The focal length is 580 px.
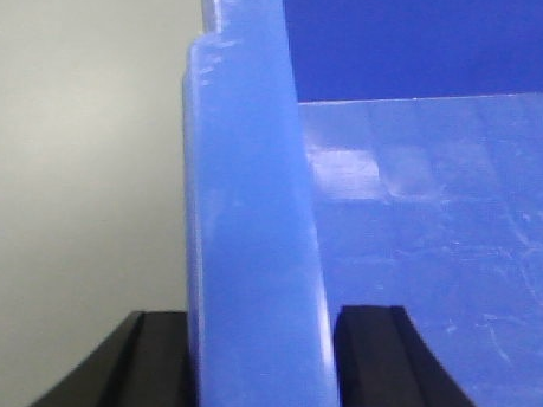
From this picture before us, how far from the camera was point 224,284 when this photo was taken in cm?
8.7

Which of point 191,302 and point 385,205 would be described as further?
point 385,205

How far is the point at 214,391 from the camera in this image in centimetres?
8.2

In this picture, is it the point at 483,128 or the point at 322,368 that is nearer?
the point at 322,368

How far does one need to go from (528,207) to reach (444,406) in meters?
0.237

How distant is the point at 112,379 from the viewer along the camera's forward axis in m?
0.087

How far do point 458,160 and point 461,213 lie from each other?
3.1cm

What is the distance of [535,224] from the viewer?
11.51 inches

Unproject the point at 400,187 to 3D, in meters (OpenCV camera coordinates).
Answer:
(0.065, -0.008, 0.296)

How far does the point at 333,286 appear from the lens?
10.76 inches

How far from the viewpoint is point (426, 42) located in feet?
0.911

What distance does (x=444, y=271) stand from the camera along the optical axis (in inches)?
10.97

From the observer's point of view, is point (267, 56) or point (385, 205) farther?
point (385, 205)

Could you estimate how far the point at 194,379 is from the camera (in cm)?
8.7

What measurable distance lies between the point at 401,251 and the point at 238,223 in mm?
206

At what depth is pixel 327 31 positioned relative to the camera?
0.263 m

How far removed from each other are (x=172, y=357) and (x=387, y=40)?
21.7 centimetres

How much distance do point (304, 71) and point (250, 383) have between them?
8.77 inches

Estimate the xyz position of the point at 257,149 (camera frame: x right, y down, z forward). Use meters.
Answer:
(-0.002, -0.009, 0.095)

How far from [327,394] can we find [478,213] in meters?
0.233

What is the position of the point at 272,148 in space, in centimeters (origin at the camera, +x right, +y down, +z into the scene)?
(0.0, -0.9, 9.5)
